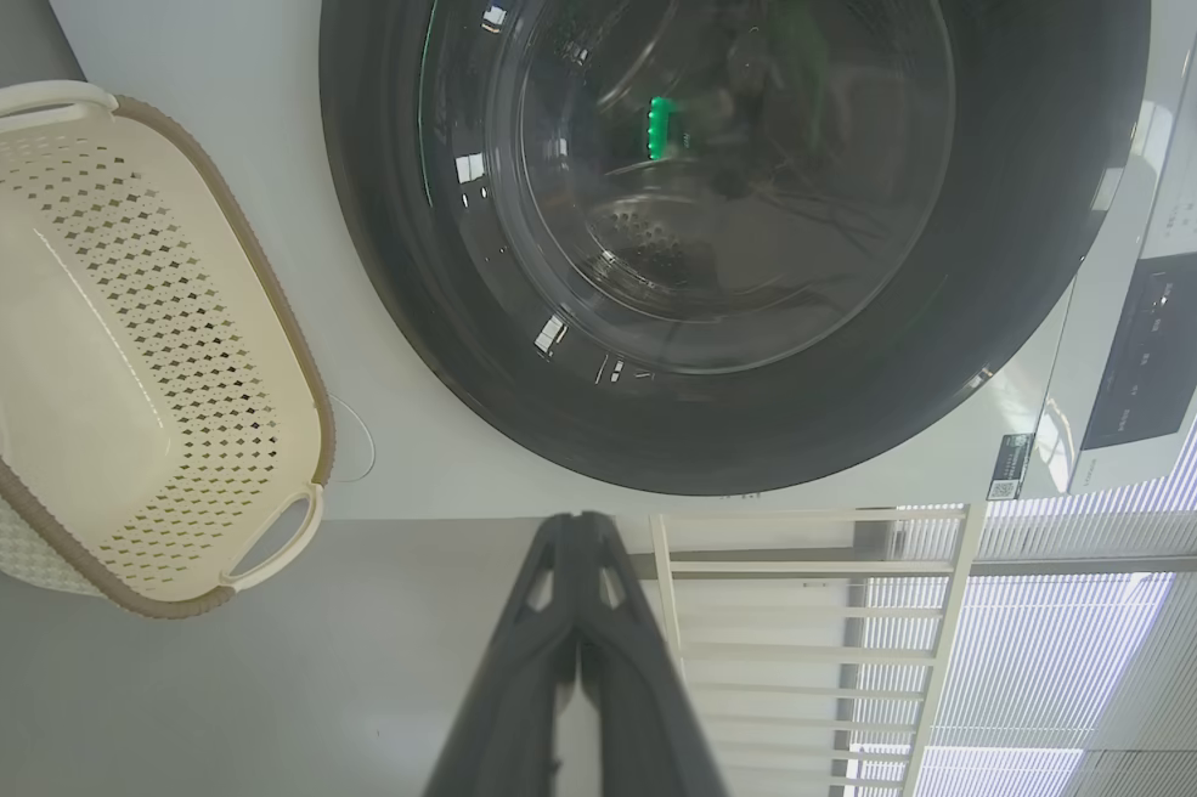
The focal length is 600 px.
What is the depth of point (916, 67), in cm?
34.0
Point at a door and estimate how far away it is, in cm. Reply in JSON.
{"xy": [400, 305], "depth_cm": 41.1}
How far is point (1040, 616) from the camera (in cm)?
160.7
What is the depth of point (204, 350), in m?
0.46
